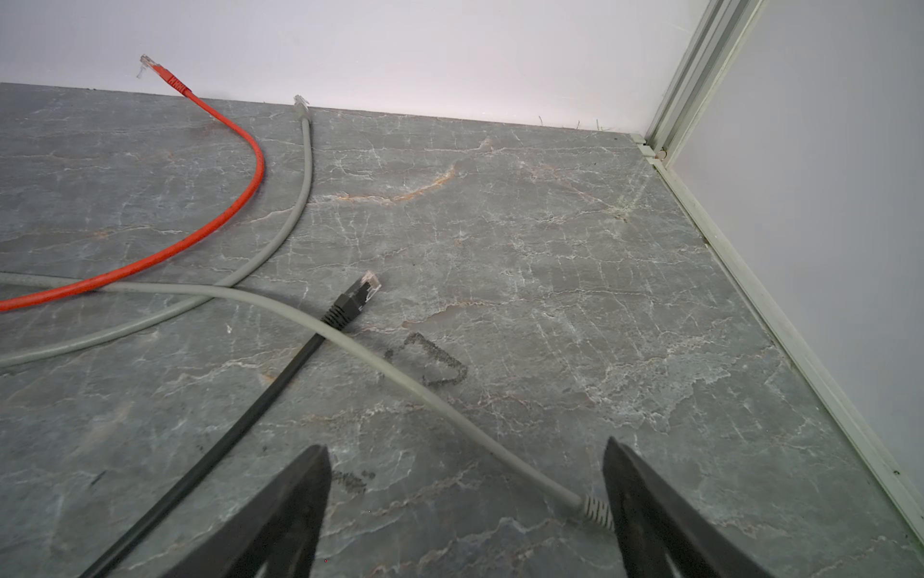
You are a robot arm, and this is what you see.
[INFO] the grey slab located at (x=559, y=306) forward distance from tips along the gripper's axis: 13 centimetres
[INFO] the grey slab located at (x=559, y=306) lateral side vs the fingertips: right
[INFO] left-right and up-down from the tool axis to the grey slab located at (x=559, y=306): right 7 centimetres, then down 3 centimetres
